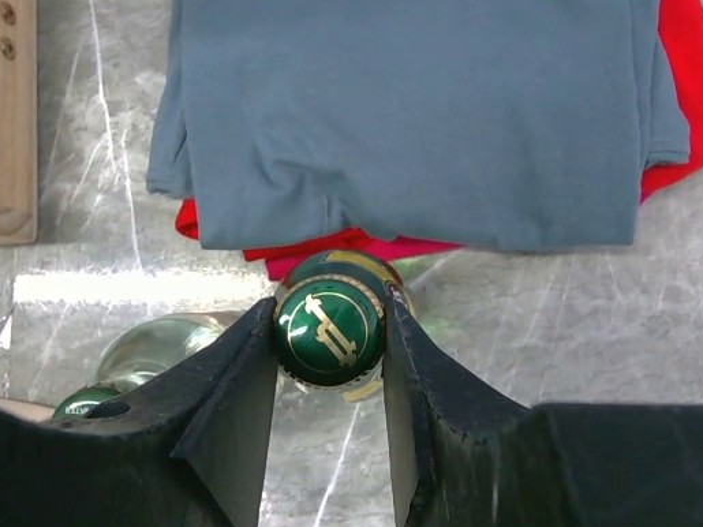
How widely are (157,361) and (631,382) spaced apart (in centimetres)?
26.0

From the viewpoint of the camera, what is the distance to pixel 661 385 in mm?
307

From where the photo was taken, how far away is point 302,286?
137 millimetres

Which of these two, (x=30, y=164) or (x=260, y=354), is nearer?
(x=260, y=354)

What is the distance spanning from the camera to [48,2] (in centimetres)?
33.3

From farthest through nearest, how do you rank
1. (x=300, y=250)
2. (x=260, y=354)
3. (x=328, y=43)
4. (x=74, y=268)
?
(x=74, y=268) → (x=300, y=250) → (x=328, y=43) → (x=260, y=354)

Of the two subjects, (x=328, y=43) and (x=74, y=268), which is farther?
(x=74, y=268)

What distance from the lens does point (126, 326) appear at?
31.7 cm

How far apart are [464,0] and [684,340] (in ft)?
0.74

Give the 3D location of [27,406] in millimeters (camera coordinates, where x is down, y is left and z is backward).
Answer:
(83, 189, -312)

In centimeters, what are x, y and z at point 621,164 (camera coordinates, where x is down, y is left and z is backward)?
(-4.9, -13.3, -26.1)

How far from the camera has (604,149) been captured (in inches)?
10.37

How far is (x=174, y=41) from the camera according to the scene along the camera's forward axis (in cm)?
29.8

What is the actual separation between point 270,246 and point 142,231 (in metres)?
0.10

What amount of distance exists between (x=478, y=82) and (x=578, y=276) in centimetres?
12.7

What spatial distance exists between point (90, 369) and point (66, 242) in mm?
78

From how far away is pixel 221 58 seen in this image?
27.4 cm

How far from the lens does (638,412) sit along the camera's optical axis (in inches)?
1.33

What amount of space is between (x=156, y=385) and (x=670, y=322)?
1.015 ft

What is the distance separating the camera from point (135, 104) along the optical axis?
32.6 centimetres

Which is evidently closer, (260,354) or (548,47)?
(260,354)

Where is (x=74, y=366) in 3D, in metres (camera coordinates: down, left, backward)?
(0.061, 0.164, -0.316)

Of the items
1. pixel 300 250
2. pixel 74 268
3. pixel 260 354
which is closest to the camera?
pixel 260 354
